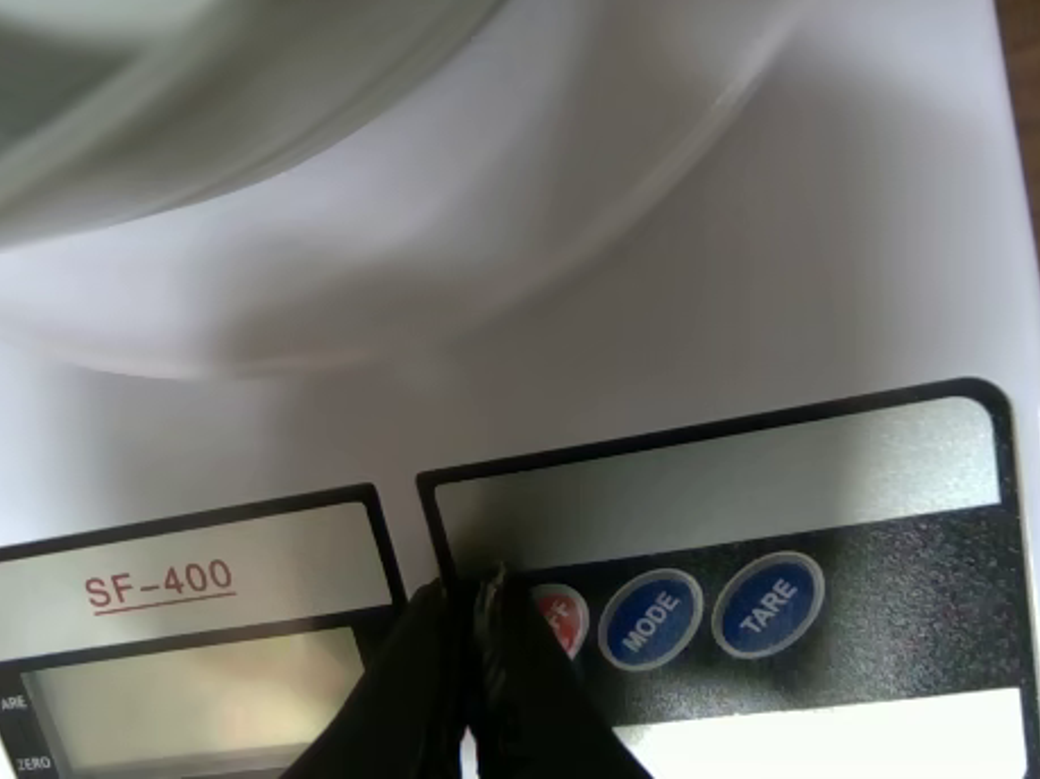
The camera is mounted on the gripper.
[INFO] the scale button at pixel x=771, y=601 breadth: 1.5 cm
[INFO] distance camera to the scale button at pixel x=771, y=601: 8.9 cm
